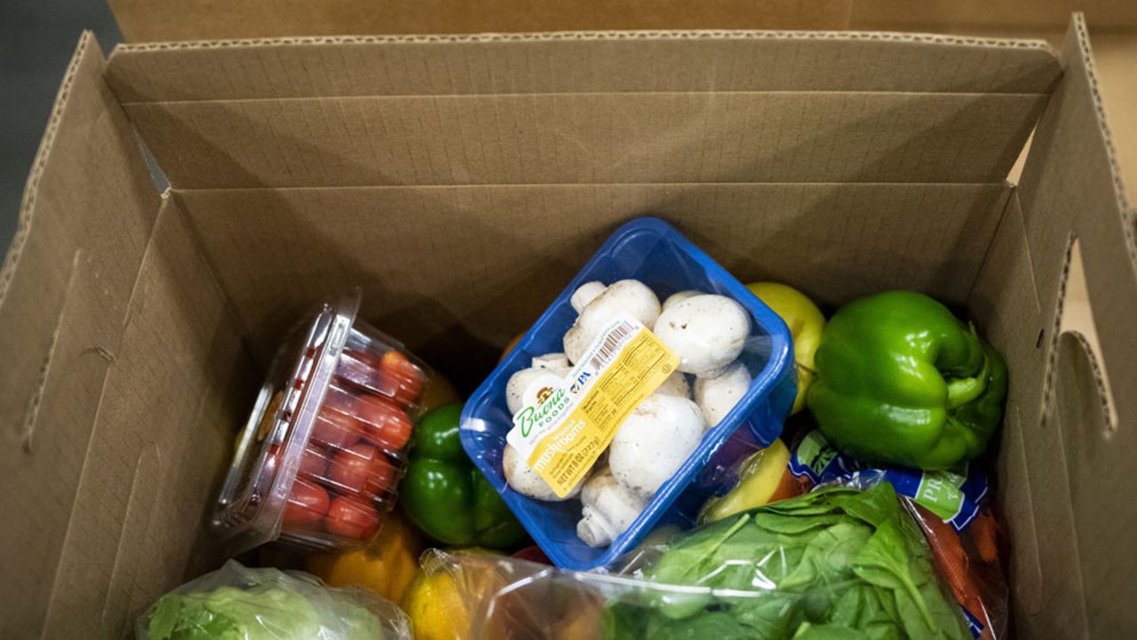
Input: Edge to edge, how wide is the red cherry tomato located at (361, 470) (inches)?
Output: About 1.0 in.
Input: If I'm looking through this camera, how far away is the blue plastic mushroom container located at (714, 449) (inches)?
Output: About 23.4 in.
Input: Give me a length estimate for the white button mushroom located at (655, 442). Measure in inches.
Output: About 1.8 in.
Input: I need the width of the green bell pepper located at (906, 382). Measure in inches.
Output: About 3.5 in.
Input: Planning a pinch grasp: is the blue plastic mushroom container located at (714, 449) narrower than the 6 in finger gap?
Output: Yep.
